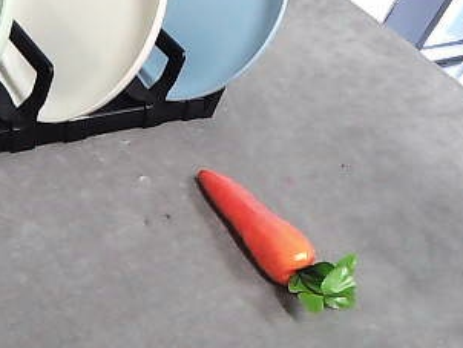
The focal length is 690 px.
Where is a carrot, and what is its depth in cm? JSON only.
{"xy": [276, 244], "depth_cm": 56.0}
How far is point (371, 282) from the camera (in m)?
0.61
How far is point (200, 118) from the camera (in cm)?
71.0
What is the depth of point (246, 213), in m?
0.59
